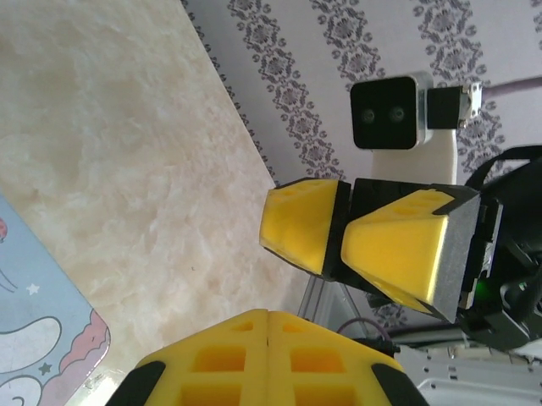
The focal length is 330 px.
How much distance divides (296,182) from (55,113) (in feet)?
0.779

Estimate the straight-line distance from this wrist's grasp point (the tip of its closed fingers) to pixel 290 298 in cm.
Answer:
47.7

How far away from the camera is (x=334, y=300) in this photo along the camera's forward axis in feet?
2.303

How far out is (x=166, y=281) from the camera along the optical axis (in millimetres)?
348

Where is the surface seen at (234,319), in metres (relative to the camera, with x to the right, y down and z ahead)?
(-0.008, 0.029, 0.084)

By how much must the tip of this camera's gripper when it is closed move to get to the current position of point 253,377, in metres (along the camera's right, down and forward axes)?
(-0.003, -0.004, -0.035)

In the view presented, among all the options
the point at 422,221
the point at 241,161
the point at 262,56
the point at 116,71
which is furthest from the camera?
the point at 262,56

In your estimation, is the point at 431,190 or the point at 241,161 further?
the point at 241,161

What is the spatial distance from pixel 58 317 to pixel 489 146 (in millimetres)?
636

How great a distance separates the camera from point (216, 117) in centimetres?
51.8

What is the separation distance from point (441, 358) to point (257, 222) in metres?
0.307

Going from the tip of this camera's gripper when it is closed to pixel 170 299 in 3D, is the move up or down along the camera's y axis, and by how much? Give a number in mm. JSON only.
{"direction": "down", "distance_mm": 64}

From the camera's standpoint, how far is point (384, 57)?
542 millimetres

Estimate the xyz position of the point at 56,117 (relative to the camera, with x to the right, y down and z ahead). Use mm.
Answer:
(-187, -79, 295)

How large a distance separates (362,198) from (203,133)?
32.9 cm

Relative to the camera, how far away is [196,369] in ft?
0.214

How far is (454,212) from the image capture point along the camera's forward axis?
0.417 feet

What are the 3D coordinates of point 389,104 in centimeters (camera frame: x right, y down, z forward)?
(7.0, -5.7, 18.7)

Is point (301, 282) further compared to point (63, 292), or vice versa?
point (301, 282)

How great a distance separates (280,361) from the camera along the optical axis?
0.065 m

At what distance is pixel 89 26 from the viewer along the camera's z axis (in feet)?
1.165

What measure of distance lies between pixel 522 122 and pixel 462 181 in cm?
12.6

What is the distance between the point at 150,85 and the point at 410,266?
39.1 centimetres

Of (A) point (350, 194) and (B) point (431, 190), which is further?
(A) point (350, 194)

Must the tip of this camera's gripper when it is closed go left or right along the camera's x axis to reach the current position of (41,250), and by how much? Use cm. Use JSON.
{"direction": "left", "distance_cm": 12.6}

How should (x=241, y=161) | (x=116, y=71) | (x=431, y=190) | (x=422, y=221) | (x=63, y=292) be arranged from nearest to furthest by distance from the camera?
(x=422, y=221) < (x=431, y=190) < (x=63, y=292) < (x=116, y=71) < (x=241, y=161)

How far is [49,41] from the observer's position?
0.310 meters
